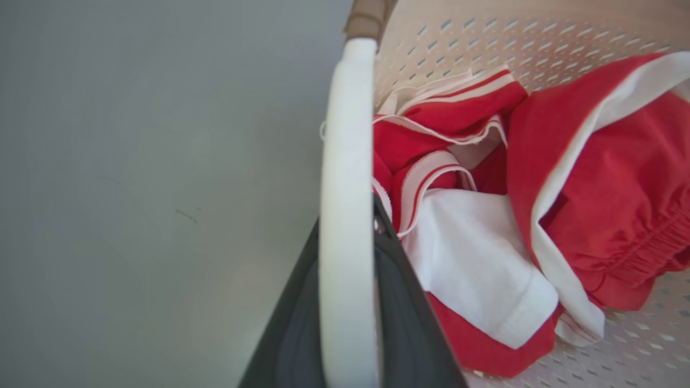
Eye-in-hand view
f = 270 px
The estimated depth of point x=133, y=92 from the camera is 222 mm.
